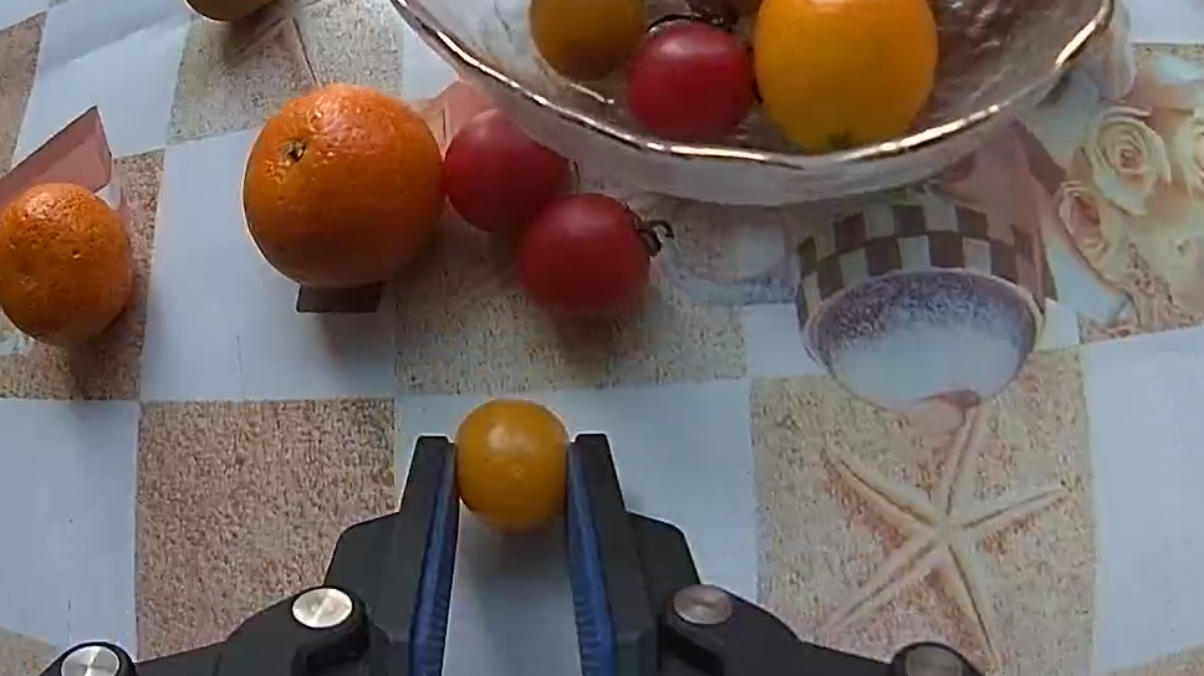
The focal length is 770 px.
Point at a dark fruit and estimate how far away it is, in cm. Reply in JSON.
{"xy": [500, 175], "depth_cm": 13.1}
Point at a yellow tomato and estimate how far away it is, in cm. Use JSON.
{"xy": [508, 450], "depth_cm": 11.6}
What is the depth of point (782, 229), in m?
0.133
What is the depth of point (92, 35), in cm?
20.0
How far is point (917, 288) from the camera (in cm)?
12.3
